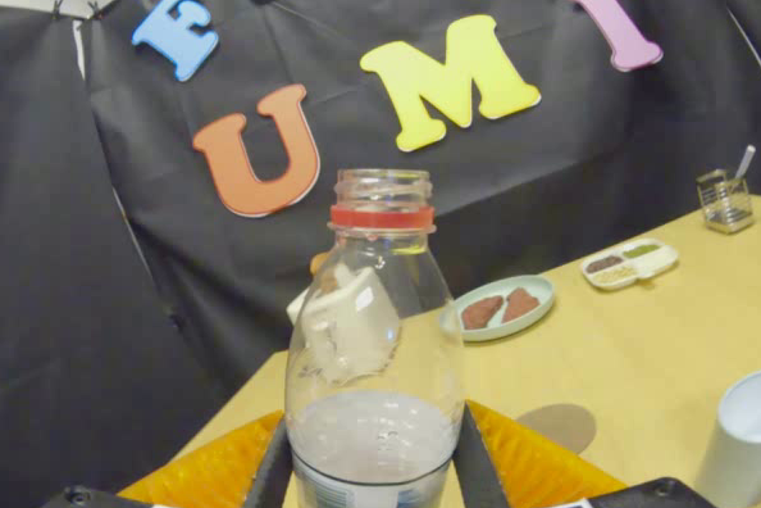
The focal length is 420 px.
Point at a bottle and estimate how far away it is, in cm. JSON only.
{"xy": [377, 367], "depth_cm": 10.7}
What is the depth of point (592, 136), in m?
0.829
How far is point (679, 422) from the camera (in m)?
0.269
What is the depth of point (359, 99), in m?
0.908
